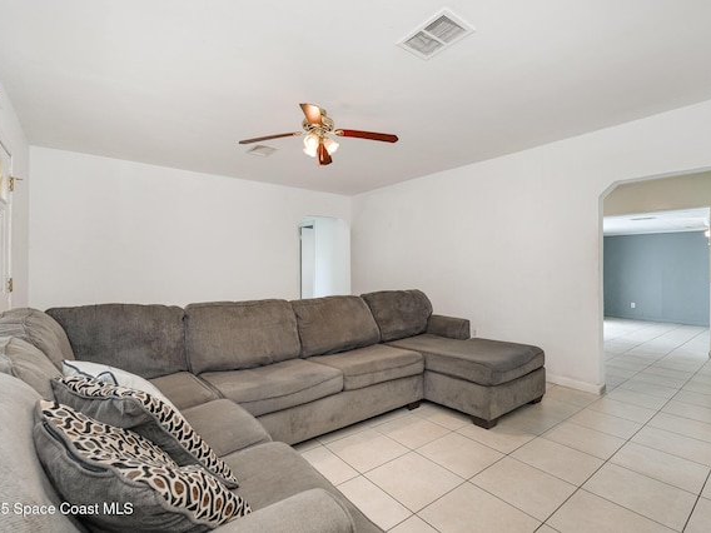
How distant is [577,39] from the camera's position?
6.33 feet

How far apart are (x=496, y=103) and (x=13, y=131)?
395 cm

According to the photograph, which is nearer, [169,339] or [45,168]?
[169,339]

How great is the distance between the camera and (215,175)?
4.87 m

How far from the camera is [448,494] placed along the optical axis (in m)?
1.89

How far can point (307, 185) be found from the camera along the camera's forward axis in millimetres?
5558

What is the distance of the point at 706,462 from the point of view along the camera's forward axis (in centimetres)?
213

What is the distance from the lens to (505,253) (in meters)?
3.98

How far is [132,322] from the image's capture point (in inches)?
94.2

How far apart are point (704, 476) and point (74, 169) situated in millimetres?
6045

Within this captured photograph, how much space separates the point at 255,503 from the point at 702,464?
2723 millimetres

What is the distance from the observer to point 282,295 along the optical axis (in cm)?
555

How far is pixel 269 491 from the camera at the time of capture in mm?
1142

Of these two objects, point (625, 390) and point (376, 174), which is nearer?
point (625, 390)

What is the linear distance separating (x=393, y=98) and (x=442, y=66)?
49 centimetres

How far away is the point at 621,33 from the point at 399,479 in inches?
111

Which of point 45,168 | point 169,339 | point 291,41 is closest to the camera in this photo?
point 291,41

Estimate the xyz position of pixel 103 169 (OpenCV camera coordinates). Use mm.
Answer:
(-2949, -1138, 4119)

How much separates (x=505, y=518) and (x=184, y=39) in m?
3.05

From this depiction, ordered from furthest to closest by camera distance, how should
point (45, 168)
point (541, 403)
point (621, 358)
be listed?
1. point (621, 358)
2. point (45, 168)
3. point (541, 403)

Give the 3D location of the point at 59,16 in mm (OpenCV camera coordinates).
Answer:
(-1525, -1289, 1819)

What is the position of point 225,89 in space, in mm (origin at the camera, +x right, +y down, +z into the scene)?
(-932, -1280, 2518)

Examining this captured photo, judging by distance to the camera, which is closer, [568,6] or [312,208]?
[568,6]
